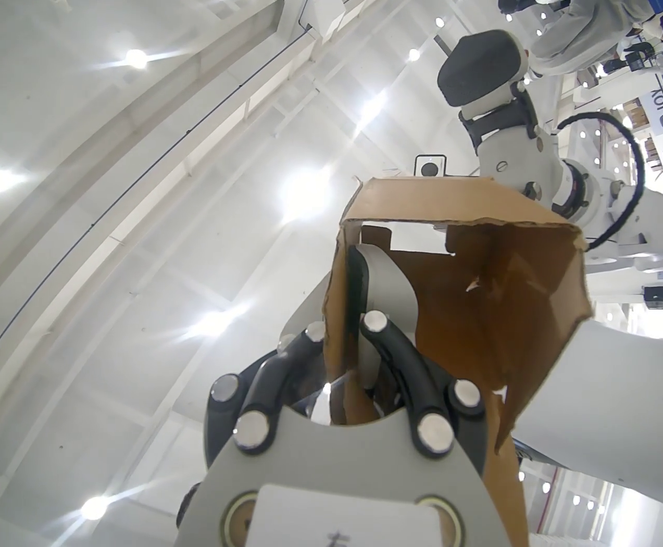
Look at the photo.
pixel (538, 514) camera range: 3.60 meters.
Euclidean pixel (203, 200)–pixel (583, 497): 7.76 meters.
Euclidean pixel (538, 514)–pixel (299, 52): 8.51 meters.
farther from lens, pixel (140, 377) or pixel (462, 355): Pixel (140, 377).
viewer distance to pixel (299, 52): 4.03 meters.
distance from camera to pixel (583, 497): 3.57 meters.
